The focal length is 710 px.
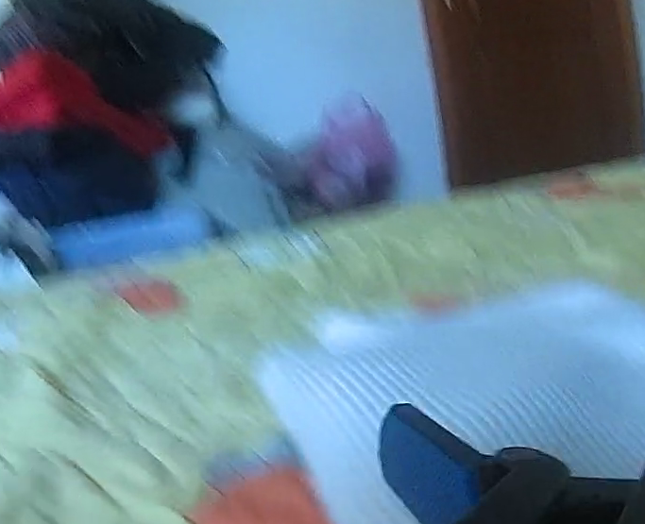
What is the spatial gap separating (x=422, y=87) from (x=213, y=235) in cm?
170.4

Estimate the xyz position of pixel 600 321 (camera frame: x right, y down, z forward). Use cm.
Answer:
(16.1, 3.4, 38.5)

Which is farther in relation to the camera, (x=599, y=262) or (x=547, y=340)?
(x=599, y=262)

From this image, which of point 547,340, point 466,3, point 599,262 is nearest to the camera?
point 547,340

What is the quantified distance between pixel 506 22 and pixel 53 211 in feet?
5.81

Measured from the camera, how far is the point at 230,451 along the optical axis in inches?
16.22

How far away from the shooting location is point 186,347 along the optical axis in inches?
22.75

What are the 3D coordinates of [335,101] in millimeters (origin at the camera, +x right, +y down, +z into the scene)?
(57, -565, 2482)

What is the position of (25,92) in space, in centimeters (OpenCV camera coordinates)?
(-74.9, -43.7, 166.5)

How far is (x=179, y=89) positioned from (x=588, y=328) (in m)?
1.84

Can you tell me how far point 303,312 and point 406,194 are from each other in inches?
79.06

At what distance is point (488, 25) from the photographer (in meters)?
2.48

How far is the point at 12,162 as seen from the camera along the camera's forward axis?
1659mm

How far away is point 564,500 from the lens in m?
0.09

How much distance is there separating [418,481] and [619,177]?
0.91 metres

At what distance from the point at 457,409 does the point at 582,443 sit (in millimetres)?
58

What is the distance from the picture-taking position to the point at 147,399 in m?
0.49

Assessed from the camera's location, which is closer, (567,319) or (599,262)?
(567,319)

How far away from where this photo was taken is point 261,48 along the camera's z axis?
241.0cm

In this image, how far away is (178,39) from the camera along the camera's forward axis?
7.265 ft

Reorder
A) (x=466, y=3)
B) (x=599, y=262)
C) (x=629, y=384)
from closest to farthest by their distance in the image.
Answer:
(x=629, y=384) < (x=599, y=262) < (x=466, y=3)

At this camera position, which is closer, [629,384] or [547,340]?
[629,384]

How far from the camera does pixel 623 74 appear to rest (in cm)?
258.3
